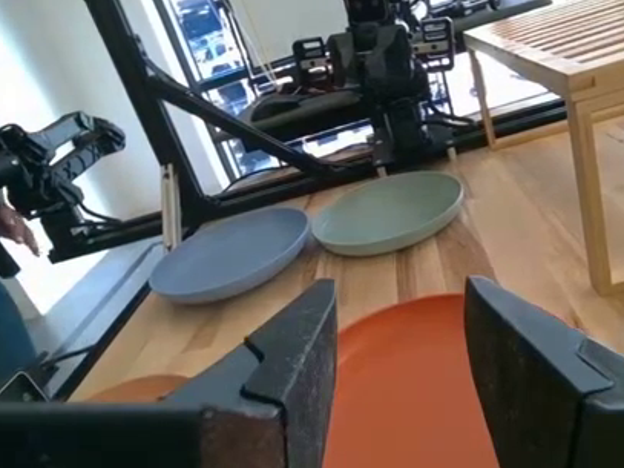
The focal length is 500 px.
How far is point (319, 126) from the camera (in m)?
1.155
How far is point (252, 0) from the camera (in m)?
3.023
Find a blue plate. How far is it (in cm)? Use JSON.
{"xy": [239, 252], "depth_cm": 64.2}
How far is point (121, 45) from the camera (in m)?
0.687
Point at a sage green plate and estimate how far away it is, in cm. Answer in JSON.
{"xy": [388, 214], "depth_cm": 61.5}
